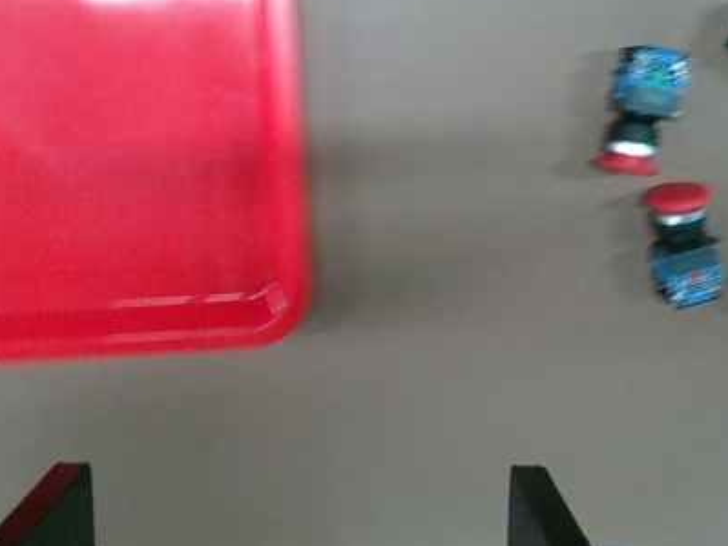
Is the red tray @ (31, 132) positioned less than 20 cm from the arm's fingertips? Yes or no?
no
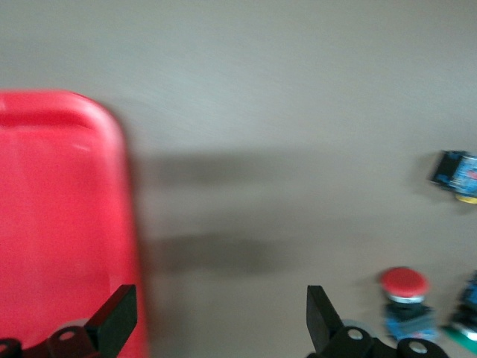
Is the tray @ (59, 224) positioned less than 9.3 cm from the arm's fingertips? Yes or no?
no
